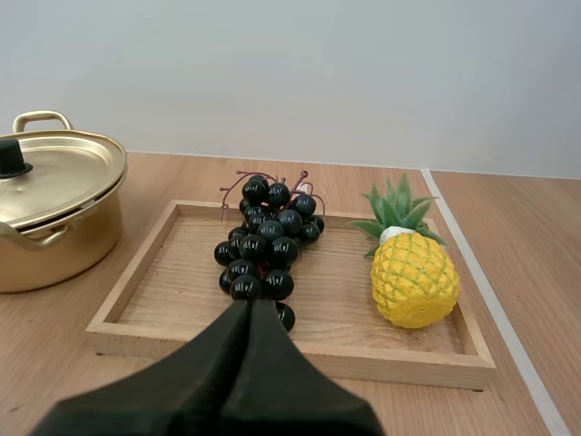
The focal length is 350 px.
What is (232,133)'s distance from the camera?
466 millimetres

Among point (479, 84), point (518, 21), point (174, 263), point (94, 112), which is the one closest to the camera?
point (174, 263)

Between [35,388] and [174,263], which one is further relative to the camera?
[174,263]

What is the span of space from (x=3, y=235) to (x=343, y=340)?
231 millimetres

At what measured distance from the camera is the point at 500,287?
0.30 m

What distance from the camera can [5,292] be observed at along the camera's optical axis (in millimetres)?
279

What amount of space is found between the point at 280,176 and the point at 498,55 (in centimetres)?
28.4

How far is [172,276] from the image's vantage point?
0.29 m

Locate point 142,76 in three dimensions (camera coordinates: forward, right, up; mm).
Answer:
(429, -185, 178)

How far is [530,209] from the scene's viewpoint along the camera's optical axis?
16.00 inches

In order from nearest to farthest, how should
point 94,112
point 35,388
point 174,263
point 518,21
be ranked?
point 35,388 → point 174,263 → point 518,21 → point 94,112

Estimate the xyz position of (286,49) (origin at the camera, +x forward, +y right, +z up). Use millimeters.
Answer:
(400, -7, 197)

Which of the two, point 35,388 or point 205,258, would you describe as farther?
point 205,258

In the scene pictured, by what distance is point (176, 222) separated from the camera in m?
0.35

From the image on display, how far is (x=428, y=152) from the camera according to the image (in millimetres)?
463

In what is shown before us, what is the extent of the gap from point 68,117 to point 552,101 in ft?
2.01

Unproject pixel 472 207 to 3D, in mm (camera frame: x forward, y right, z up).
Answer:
(406, 209, 16)

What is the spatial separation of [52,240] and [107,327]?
79 mm

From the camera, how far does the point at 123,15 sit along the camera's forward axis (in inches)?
15.33

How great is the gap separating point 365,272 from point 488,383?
0.12 m

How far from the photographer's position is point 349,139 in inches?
18.13

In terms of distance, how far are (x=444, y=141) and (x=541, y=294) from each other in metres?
0.23
